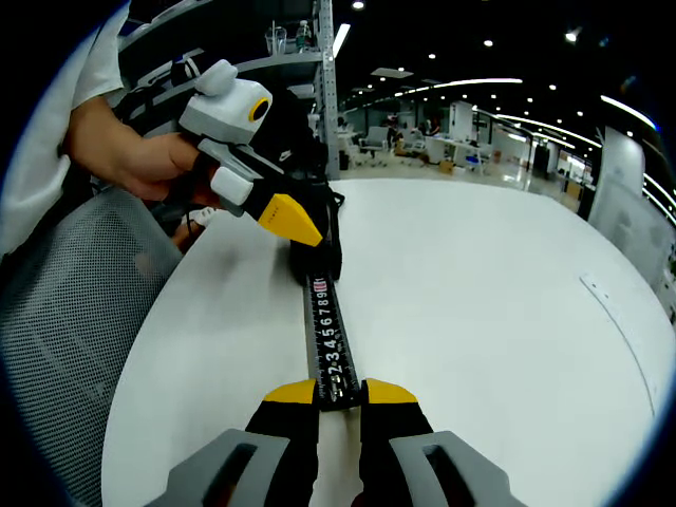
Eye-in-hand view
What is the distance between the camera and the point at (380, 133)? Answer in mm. The camera is 4283 millimeters from the point at (380, 133).
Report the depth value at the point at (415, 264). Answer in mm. I'd estimate 229 millimeters.
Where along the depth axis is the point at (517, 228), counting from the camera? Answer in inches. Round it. 12 inches.
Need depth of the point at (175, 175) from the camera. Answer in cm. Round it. Estimated at 15 centimeters.
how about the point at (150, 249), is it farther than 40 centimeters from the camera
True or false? False.
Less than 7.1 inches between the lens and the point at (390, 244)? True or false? False.
